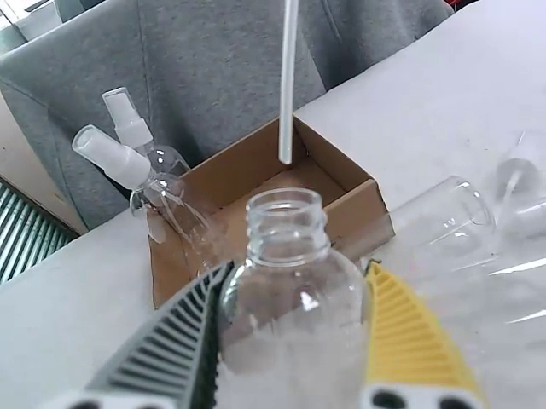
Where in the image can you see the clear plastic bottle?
(288, 315)

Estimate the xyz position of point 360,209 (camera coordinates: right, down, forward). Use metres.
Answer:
(0.053, 0.002, 0.238)

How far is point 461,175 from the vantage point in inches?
10.80

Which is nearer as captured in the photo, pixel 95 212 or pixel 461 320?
pixel 461 320

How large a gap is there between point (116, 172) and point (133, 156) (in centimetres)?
1.5

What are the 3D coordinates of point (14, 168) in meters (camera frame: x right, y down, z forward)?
(-0.668, -0.097, 0.991)

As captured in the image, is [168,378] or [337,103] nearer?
[168,378]

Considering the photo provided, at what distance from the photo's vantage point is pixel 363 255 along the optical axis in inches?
10.15

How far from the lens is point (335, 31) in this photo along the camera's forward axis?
0.476 meters

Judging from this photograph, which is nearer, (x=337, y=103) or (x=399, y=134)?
(x=399, y=134)

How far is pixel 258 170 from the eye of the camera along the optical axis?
0.368 m

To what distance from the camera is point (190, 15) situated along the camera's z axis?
15.45 inches

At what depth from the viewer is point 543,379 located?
0.555 feet

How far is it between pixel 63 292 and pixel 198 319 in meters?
0.335

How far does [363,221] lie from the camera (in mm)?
245

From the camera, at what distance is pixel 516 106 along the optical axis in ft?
0.999

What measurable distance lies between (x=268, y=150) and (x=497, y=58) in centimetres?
23.4

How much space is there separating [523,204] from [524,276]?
5.4 cm
